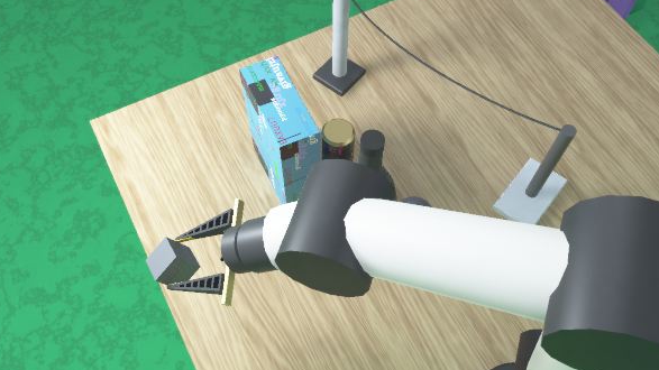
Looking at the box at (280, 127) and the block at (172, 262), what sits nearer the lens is the block.
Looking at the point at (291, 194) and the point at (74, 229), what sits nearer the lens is the point at (291, 194).
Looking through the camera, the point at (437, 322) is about 94.1 cm away.
